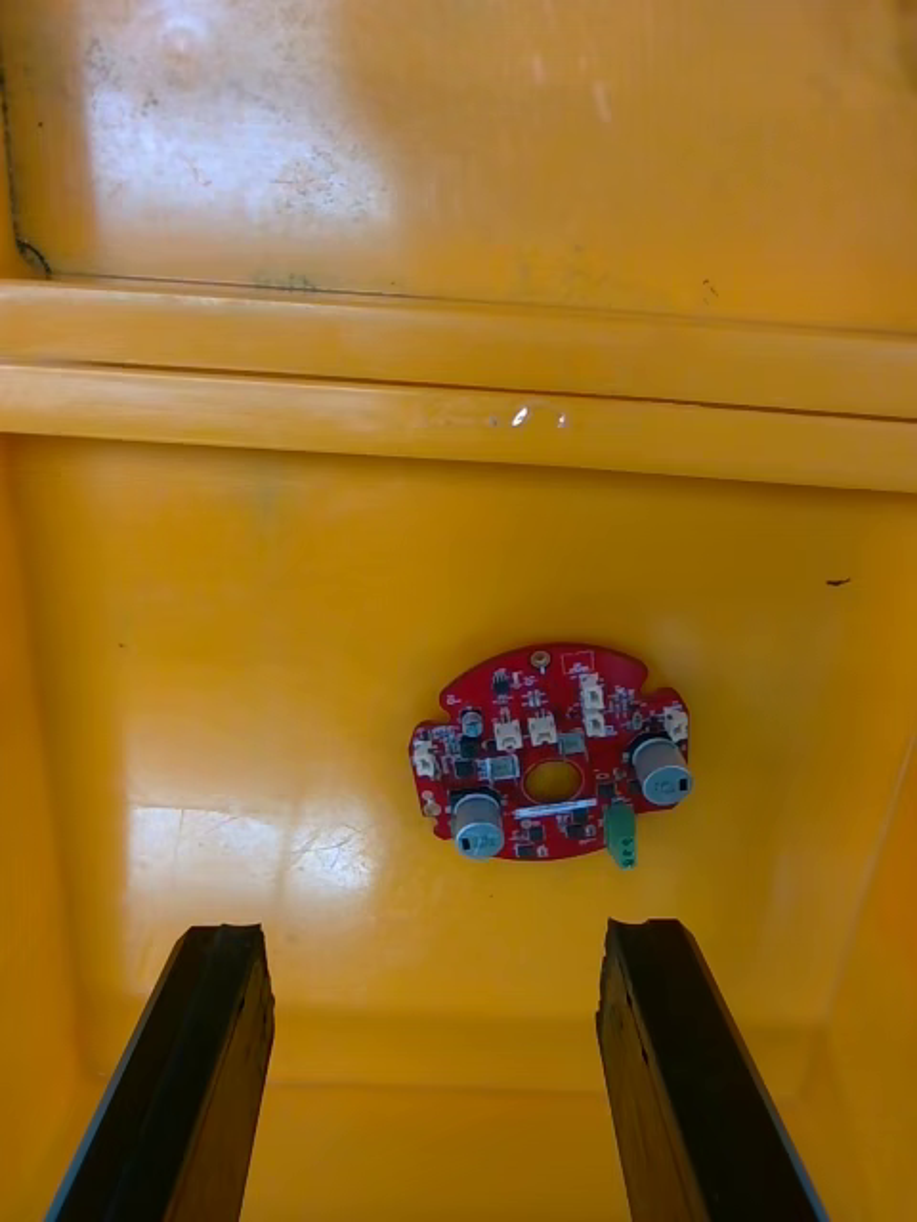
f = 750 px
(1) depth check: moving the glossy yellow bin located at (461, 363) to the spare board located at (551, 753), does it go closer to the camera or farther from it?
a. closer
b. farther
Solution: b. farther
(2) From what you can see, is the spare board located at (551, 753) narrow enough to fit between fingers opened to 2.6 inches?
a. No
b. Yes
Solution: a. No
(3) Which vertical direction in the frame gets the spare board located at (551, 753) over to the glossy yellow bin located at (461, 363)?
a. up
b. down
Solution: a. up
